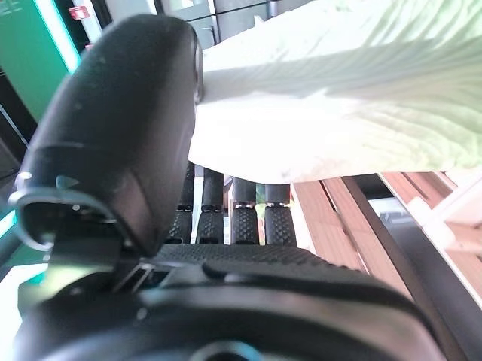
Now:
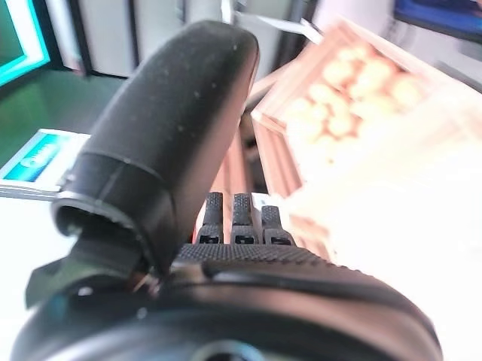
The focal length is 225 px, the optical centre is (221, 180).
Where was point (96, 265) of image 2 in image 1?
on the gripper
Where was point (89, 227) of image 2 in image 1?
on the gripper
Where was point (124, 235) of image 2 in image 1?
on the gripper
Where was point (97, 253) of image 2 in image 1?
on the gripper
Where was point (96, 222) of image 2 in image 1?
on the gripper
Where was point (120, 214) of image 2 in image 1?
on the gripper
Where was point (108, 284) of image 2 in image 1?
on the gripper
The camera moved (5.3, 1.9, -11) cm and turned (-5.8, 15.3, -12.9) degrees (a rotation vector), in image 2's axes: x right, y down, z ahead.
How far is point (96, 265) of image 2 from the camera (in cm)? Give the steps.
In image 1: it moves with the camera, so can't triangulate
Depth by eye ≈ 4.7 cm
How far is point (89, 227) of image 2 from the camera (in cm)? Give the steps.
In image 1: it moves with the camera, so can't triangulate
Depth by eye ≈ 4.9 cm
